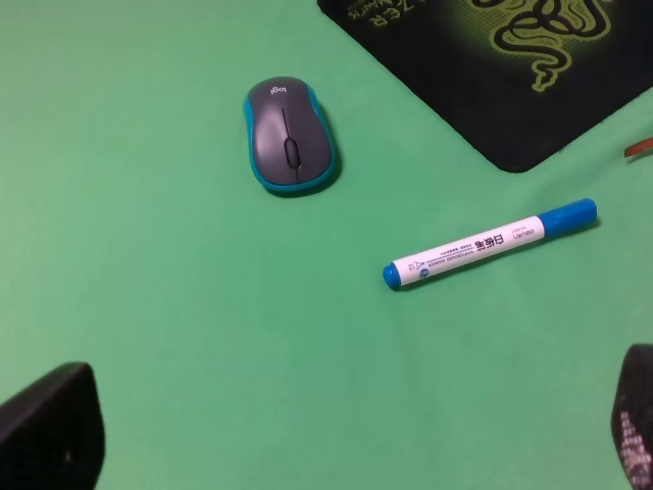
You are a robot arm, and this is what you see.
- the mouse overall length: 9 cm
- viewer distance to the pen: 40 cm
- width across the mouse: 6 cm
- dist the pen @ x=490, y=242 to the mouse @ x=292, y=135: 15 cm
